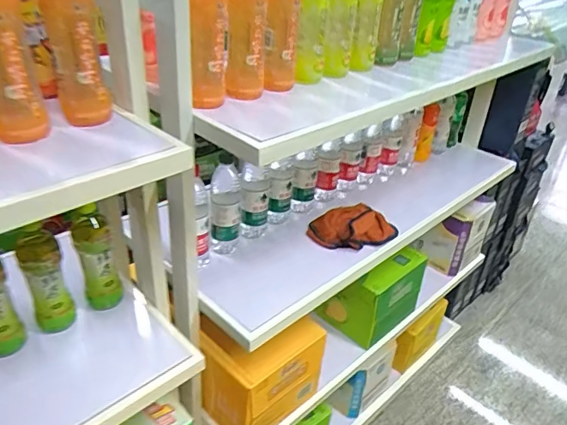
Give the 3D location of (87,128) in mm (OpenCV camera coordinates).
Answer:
(-278, -120, 683)

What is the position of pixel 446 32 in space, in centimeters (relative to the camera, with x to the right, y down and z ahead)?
(41.4, -45.8, 121.8)

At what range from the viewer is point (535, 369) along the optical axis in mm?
1914

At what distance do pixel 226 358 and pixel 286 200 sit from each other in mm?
392

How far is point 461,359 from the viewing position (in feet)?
6.29

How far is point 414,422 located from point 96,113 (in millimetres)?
1492

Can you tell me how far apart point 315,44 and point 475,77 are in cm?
37.1

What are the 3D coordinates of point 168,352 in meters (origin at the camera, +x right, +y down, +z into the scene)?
(-0.210, 0.256, 0.877)

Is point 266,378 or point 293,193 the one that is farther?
point 293,193

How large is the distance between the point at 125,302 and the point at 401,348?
1025 millimetres

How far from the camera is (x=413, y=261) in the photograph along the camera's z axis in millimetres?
1356

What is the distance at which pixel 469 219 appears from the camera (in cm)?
155.2

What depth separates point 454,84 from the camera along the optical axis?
0.99m

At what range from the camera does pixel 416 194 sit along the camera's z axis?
1567mm

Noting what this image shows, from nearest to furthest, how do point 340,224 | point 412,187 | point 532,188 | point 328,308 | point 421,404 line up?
point 340,224, point 328,308, point 412,187, point 421,404, point 532,188

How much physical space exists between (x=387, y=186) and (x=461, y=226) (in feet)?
0.97

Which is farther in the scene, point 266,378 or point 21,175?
point 266,378

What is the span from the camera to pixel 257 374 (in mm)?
1002

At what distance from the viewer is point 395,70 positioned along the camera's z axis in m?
1.14

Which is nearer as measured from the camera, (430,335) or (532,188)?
(430,335)

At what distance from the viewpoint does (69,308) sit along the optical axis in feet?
2.80

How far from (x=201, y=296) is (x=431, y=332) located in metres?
1.13

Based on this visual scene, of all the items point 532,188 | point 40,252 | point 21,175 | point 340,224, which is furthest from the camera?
point 532,188
